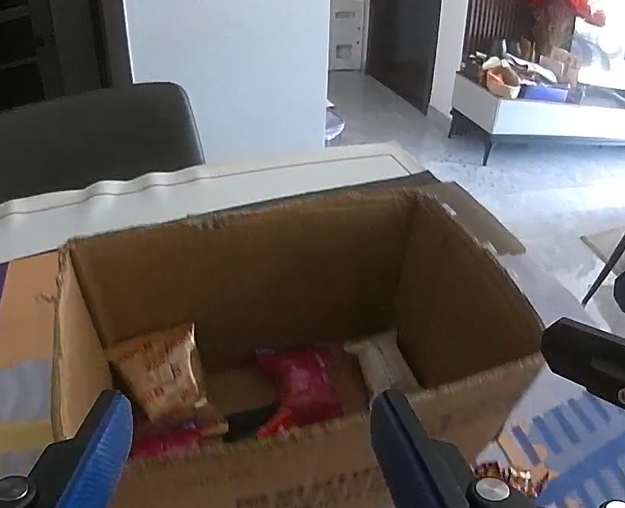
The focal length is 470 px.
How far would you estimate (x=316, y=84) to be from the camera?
141.2 cm

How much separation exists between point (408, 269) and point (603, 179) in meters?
2.679

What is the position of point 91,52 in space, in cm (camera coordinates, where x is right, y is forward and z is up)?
(-67.1, 125.3, 64.9)

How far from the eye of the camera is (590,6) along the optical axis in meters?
1.923

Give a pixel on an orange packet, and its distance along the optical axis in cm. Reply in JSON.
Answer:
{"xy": [166, 374], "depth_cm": 28.6}

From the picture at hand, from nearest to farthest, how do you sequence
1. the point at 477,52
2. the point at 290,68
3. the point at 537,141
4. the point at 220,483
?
the point at 220,483
the point at 290,68
the point at 477,52
the point at 537,141

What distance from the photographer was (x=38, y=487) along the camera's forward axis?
0.226ft

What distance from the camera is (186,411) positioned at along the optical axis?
28.5 cm

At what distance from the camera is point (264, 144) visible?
1.476m

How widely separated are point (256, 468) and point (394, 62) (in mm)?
3556

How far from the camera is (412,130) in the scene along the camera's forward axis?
8.549 ft

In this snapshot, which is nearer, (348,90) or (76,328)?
(76,328)

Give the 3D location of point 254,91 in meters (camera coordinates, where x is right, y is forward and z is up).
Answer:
(-0.166, 1.353, 0.494)

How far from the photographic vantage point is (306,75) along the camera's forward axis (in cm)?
138.2

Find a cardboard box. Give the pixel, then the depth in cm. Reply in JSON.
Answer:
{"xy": [257, 492], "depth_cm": 18.9}

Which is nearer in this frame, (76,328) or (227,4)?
(76,328)

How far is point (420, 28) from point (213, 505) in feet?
10.730

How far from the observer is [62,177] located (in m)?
0.585

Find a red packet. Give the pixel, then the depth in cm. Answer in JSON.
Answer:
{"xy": [306, 389], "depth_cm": 31.3}
